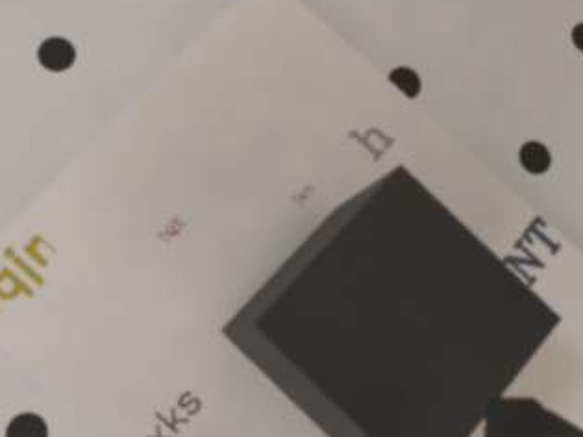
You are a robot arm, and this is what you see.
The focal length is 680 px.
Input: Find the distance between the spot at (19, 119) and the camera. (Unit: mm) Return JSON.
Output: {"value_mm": 198}
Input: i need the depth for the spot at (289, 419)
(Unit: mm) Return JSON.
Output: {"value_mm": 186}
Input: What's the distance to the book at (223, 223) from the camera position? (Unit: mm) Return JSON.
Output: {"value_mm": 192}
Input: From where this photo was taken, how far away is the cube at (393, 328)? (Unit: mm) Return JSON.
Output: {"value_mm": 146}
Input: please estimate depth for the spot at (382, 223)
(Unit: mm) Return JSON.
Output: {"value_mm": 150}
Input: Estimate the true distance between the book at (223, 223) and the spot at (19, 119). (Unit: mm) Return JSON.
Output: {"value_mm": 70}
